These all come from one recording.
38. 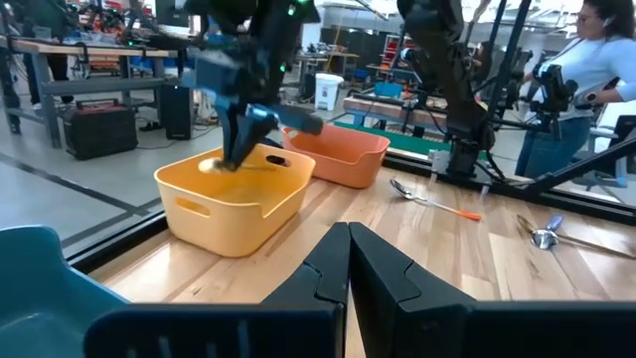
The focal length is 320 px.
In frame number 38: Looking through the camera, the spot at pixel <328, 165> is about 0.6 meters away.
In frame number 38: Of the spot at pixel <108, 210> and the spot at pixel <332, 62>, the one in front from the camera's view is the spot at pixel <108, 210>.
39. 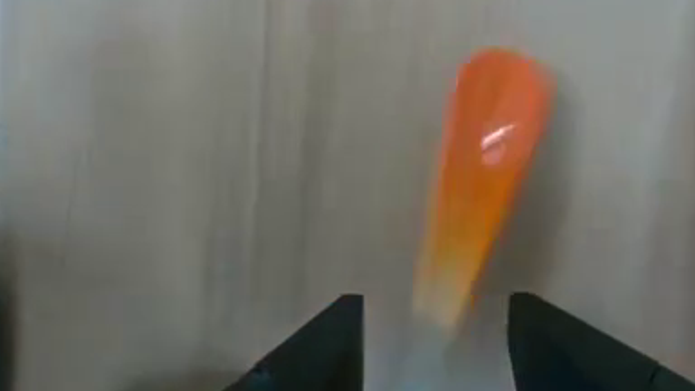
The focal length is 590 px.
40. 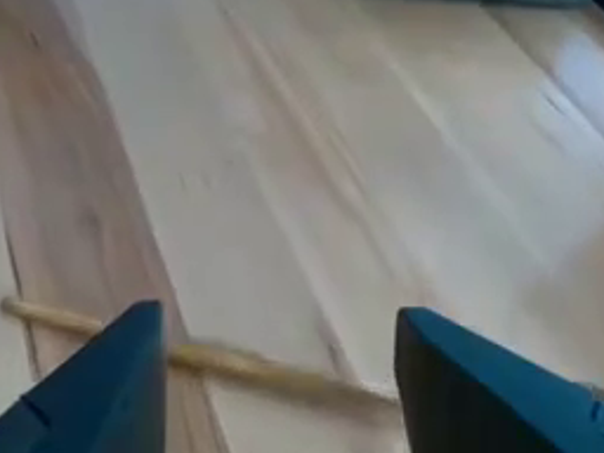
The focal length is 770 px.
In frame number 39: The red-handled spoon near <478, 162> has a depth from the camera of 0.1 meters.
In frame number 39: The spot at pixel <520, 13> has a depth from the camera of 0.1 meters.
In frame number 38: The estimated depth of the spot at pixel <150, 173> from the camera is 2.6 meters.
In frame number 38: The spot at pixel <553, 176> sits 0.6 meters from the camera.
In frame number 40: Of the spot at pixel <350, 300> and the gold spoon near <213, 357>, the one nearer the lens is the gold spoon near <213, 357>.
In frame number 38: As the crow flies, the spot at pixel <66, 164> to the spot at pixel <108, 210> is 0.9 meters.
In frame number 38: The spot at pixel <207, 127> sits 4.1 meters from the camera.
